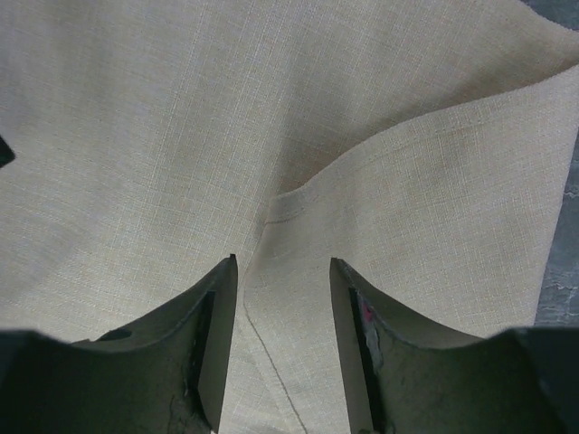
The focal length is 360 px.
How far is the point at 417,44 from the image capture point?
0.154m

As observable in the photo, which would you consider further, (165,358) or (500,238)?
(500,238)

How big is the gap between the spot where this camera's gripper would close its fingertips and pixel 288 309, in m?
0.049

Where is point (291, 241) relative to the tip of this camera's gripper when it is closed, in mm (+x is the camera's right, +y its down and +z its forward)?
(4, -9, 30)

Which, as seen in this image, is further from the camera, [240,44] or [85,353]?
[240,44]

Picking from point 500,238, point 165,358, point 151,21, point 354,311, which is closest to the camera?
point 165,358

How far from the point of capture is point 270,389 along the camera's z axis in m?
0.202

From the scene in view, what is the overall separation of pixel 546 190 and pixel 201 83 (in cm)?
17.2

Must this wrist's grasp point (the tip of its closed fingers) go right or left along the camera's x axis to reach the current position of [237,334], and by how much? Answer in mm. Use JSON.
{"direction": "left", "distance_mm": 26}

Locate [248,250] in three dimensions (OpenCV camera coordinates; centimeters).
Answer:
(-2.0, 1.6, 18.0)

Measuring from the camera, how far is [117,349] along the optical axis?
60 mm

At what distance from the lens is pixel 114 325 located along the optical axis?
0.192 metres

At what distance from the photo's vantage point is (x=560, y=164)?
167 millimetres

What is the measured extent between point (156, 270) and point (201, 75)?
0.099 m

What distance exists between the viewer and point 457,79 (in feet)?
0.517

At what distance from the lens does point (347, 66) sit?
157mm

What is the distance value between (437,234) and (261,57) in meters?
0.120

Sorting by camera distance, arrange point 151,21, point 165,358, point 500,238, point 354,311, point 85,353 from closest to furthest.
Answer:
point 85,353 → point 165,358 → point 354,311 → point 151,21 → point 500,238

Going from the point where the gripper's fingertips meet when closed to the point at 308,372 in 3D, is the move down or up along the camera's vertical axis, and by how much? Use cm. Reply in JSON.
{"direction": "down", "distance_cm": 6.7}

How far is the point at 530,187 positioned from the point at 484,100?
4.9 centimetres

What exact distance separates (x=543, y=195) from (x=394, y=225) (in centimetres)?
7.3

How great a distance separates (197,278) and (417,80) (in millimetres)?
143

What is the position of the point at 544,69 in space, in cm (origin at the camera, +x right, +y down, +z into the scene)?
(11.4, -6.6, 15.6)

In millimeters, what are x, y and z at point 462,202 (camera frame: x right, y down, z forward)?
(86, -7, 172)

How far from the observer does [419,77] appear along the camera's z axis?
15.8 cm

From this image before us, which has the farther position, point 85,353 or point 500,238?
point 500,238

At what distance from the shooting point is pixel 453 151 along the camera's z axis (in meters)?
0.166
